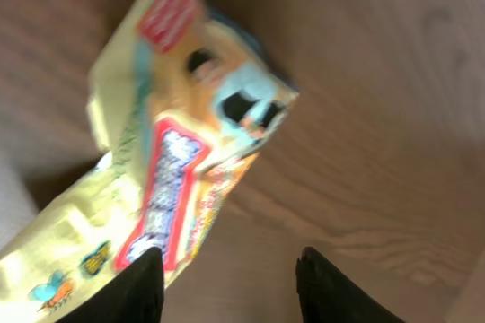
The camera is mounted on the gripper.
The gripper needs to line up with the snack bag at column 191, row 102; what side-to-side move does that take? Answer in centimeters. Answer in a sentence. To line the gripper up with the snack bag at column 191, row 102, it needs to move 1.8 centimeters left.
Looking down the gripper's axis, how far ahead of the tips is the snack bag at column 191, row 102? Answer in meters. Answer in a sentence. In the pointing direction, the distance still to close between the jaws and the snack bag at column 191, row 102 is 0.079 meters.
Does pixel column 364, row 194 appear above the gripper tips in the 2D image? Yes.
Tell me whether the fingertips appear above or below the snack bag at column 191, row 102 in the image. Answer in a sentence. The fingertips appear below the snack bag at column 191, row 102 in the image.
